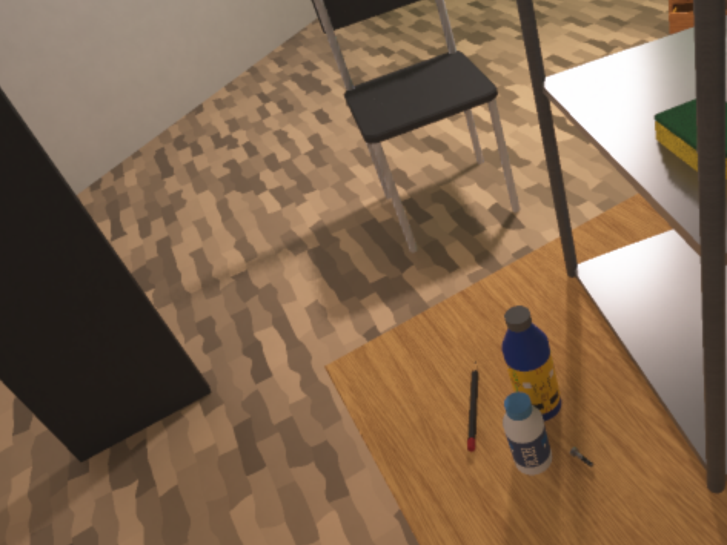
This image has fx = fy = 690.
As the crow flies, the point at (660, 177) to the pencil at pixel (472, 409) is 407mm.
The point at (660, 177) appears at a camera distance of 613mm.
The point at (451, 369) is more remote from the camera than the bottle at pixel (526, 435) by 213mm.
Weighing the point at (197, 244) against the pencil at pixel (472, 409) for camera distance, the nearer is the pencil at pixel (472, 409).
The point at (125, 542) is at a depth of 1813mm.
The image puts the point at (263, 304) at a depth of 2374mm.
For the point at (441, 278) versus the point at (690, 399), closer to the camera is the point at (690, 399).
The distance separating the bottle at pixel (526, 435) and the point at (441, 278) is roughly 1432mm.
